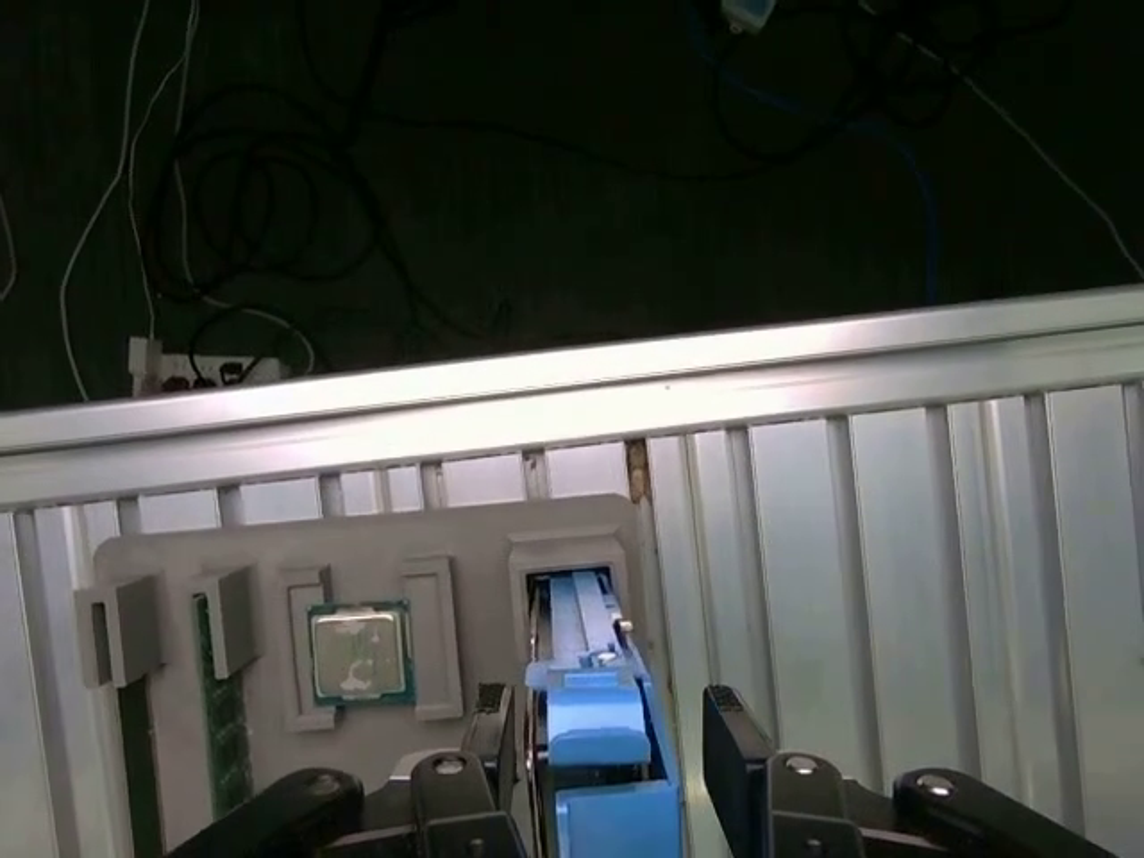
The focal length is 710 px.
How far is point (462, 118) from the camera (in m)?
1.087
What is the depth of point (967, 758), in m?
0.281
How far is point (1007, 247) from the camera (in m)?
1.115
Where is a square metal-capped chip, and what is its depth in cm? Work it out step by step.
Pixel: (358, 649)
Edges: (309, 657), (407, 650)
Size in the image = sqrt((407 - 309)^2 + (657 - 650)^2) = 98 px
True size ≈ 3.6 cm
Depth = focal length * true size / size in the image = 710 * 3.6 / 98 = 26.1 cm
